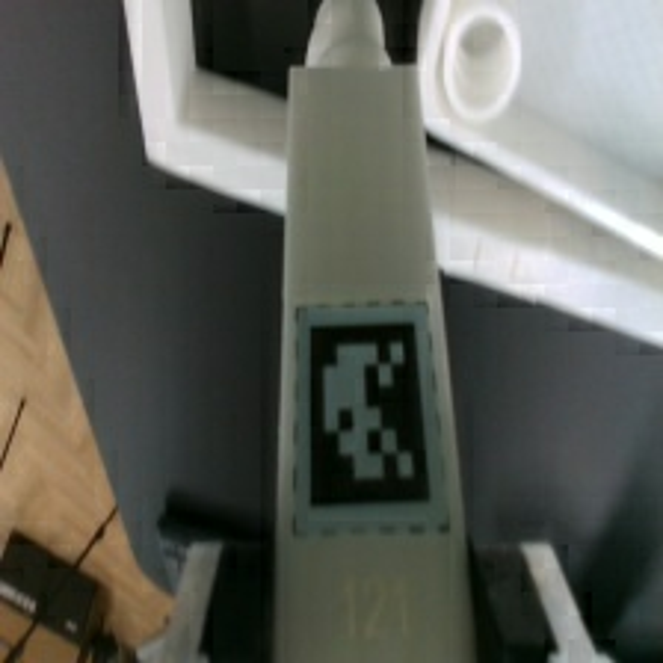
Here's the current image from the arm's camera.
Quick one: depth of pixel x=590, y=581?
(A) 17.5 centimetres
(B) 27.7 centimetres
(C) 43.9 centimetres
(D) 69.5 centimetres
C

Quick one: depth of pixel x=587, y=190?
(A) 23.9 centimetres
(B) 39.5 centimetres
A

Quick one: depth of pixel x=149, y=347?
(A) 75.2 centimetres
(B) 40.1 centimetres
B

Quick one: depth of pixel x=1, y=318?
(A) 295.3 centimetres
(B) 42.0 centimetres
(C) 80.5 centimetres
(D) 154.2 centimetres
D

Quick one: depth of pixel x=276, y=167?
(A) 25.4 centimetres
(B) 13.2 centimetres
A

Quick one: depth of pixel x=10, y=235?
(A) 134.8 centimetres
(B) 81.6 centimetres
A

